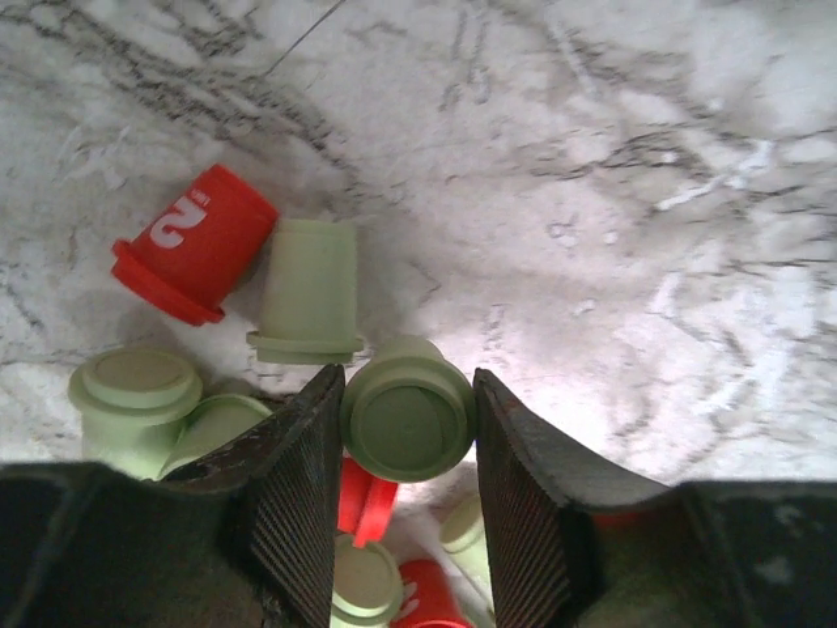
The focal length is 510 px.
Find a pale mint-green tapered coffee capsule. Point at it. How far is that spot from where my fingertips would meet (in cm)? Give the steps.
Where the fingertips would meet: pixel (396, 377), depth ≈ 15.0 cm
Pale mint-green tapered coffee capsule: pixel (309, 301), depth ≈ 14.7 cm
Ahead = object depth - fingertip depth = 14.7 - 15.0 = -0.3 cm
Right of the fingertips ≈ -2.5 cm
Down from the fingertips ≈ -2.2 cm
Total distance = sqrt(ahead^2 + right^2 + down^2) = sqrt((-0.3)^2 + (-2.5)^2 + (-2.2)^2) = 3.3 cm
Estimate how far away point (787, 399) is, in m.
0.209
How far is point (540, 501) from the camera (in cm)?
6.7
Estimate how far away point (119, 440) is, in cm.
14.6
